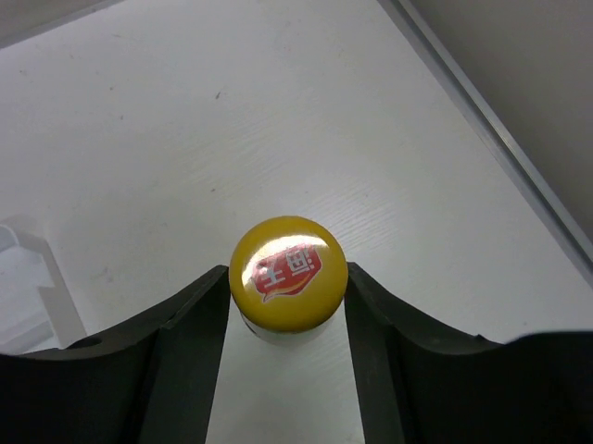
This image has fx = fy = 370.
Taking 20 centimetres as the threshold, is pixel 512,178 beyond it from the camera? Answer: yes
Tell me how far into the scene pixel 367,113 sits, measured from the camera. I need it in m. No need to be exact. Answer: That's 0.33 metres.
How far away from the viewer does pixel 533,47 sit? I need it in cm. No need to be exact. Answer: About 30 centimetres from the camera.
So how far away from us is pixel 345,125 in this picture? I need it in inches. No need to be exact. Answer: Close to 13 inches.
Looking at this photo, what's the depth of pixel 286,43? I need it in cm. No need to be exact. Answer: The depth is 34 centimetres.
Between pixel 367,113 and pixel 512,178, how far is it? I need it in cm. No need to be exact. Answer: ~14 centimetres
